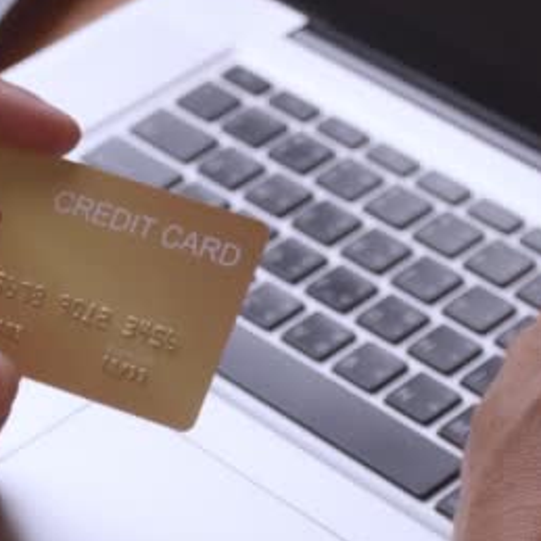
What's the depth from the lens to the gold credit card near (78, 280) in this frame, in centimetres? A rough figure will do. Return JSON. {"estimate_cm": 56}
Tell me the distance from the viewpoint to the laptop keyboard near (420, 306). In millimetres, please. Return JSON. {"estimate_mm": 637}
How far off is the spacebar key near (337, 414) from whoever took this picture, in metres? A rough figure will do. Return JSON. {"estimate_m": 0.61}
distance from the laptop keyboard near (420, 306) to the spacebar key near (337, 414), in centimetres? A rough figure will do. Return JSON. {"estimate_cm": 5}
